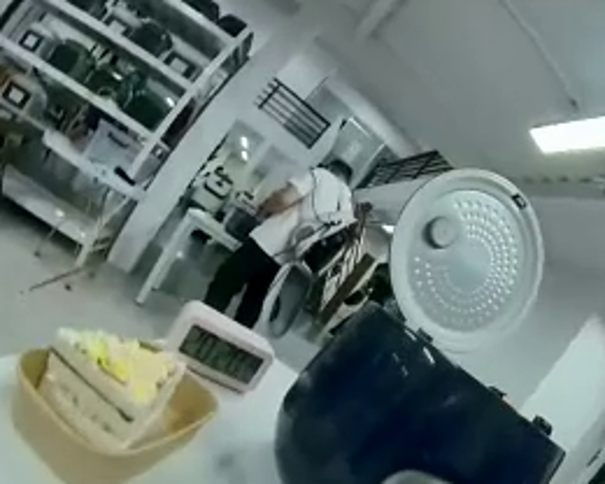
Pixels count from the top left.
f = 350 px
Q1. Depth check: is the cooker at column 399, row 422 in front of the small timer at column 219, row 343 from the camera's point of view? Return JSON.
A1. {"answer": true}

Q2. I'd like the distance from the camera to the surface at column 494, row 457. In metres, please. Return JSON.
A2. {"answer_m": 0.193}

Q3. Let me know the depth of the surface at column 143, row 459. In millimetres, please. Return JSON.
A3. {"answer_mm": 213}

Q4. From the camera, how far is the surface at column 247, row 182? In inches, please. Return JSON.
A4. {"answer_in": 316.1}

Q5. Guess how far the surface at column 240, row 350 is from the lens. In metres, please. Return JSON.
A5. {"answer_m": 0.463}

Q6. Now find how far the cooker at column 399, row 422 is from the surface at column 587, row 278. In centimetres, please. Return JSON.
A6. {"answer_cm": 417.3}

